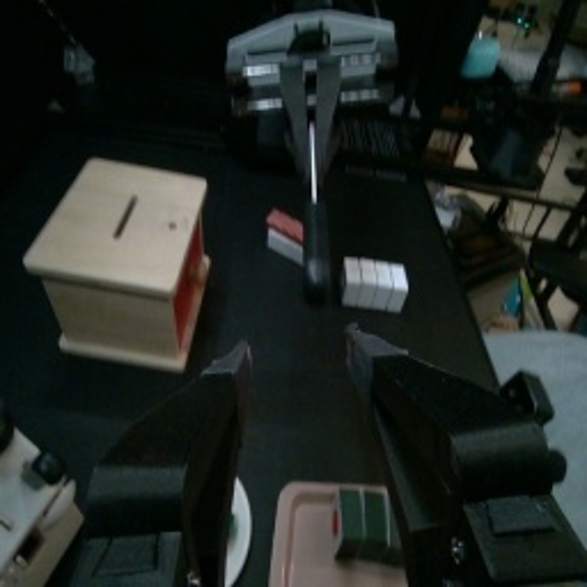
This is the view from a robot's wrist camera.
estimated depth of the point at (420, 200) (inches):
27.9
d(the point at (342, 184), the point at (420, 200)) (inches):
6.2
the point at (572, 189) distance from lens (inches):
106.0
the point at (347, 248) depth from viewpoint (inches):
23.6
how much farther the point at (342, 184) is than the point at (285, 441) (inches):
11.7
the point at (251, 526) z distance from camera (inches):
13.6
